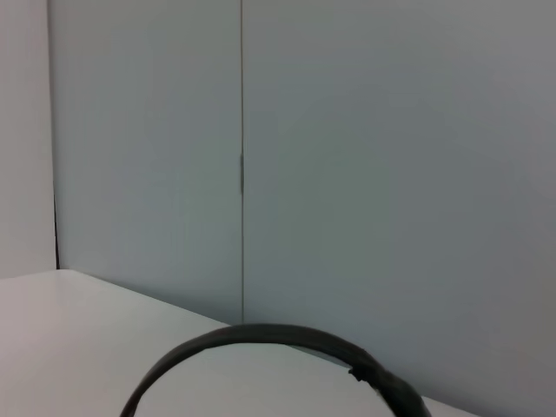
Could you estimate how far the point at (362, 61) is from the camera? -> 501mm
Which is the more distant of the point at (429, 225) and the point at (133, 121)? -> The point at (133, 121)
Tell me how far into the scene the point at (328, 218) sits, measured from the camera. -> 548mm
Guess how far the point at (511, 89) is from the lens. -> 423mm
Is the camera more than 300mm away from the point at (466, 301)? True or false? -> True
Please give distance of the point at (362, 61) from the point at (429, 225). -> 167mm
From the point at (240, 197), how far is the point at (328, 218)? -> 125mm
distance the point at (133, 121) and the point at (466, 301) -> 487mm
